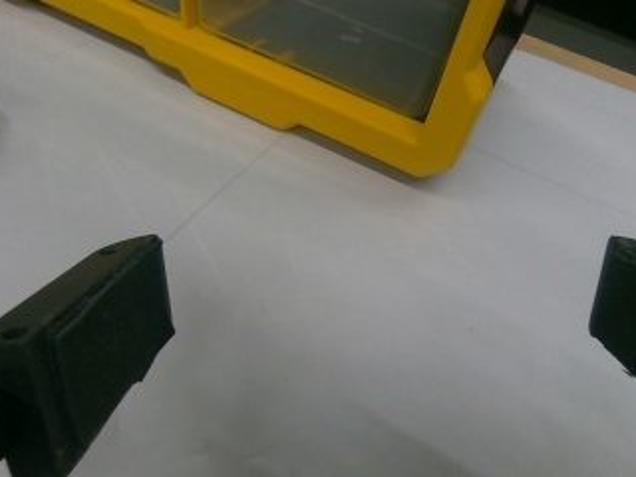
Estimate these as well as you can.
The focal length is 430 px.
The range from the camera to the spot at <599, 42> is 122.9 cm.
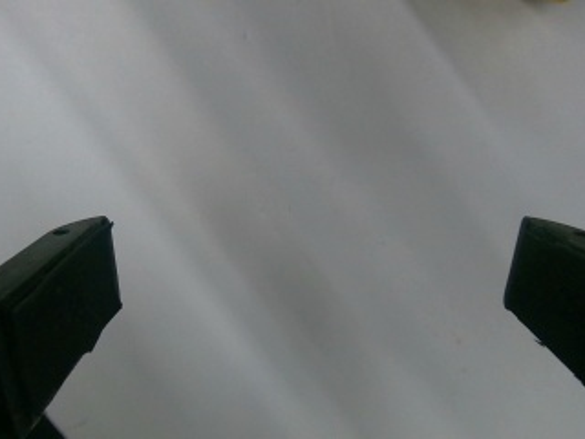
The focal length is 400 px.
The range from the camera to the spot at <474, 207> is 19.3 cm.
